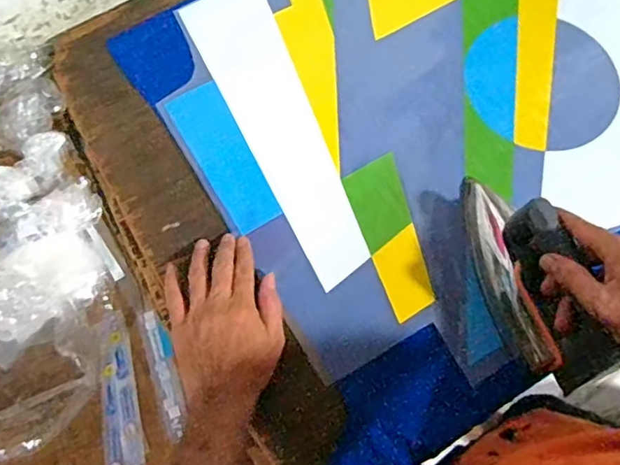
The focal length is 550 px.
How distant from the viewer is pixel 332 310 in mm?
556

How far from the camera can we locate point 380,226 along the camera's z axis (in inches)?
23.00

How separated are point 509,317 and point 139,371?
0.38 meters

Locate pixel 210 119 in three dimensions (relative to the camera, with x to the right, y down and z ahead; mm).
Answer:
(-113, -127, 615)

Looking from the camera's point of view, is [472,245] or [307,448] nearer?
[307,448]

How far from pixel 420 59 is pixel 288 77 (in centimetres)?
16.0

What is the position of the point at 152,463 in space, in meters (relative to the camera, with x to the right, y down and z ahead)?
(-0.152, 0.223, 0.538)

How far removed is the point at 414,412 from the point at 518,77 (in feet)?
1.35

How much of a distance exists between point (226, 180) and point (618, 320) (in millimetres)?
391

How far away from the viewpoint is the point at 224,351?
1.620ft

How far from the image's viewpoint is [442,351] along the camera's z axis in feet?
1.79

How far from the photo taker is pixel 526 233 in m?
0.51

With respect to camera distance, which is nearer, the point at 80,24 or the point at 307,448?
the point at 307,448

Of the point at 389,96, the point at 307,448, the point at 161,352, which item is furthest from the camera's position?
the point at 389,96

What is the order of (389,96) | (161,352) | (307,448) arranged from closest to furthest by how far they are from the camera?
(307,448) < (161,352) < (389,96)

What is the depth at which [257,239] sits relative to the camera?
575mm

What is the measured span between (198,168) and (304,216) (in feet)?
0.42

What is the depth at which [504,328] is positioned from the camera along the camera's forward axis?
557 millimetres

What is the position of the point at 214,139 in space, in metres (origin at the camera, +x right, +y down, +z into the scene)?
(-0.105, -0.103, 0.605)

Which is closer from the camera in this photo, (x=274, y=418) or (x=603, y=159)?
(x=274, y=418)

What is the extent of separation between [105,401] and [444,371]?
33.8cm

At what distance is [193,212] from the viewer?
59.3 centimetres

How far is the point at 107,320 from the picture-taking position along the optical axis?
1.903ft
